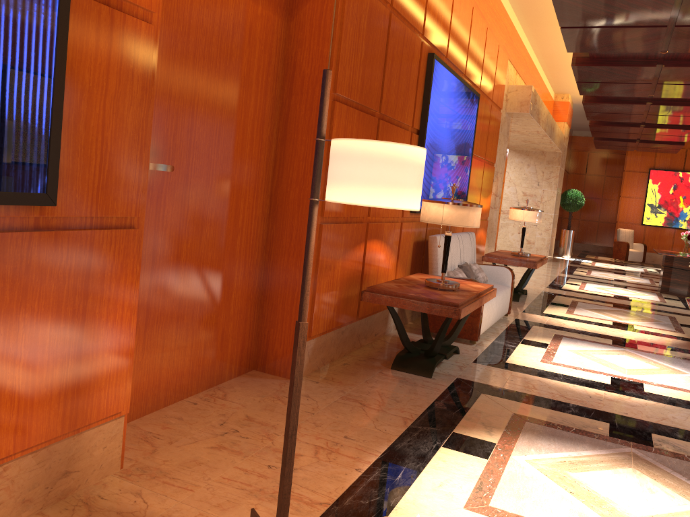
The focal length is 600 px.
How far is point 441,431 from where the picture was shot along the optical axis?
333cm

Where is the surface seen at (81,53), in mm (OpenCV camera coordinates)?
(-899, -619, 2040)

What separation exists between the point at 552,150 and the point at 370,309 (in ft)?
36.3

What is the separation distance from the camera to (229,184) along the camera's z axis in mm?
3533

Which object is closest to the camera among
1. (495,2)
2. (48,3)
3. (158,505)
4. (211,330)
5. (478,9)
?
(48,3)

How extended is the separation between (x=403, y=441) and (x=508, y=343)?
2.77 m

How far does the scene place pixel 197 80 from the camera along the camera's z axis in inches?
124

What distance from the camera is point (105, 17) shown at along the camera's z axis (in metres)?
2.11

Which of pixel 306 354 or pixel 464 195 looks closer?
pixel 306 354

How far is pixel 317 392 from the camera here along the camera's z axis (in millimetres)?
3749

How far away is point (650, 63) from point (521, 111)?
196cm

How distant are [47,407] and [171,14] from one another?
1888 mm

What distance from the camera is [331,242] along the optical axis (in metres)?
4.05

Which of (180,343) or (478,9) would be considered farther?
(478,9)

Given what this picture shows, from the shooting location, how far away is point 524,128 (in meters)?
11.0

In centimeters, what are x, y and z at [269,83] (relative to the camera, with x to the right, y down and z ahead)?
(-48, -96, 379)

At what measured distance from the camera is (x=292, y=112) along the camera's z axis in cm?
388

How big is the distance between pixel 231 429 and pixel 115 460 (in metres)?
0.68

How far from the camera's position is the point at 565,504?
264 cm

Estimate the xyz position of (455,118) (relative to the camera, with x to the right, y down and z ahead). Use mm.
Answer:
(1165, -1233, 6311)

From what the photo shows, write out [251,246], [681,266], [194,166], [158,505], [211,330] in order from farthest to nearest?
[681,266] → [251,246] → [211,330] → [194,166] → [158,505]

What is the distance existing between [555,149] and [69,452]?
534 inches

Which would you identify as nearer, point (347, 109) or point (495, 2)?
point (347, 109)
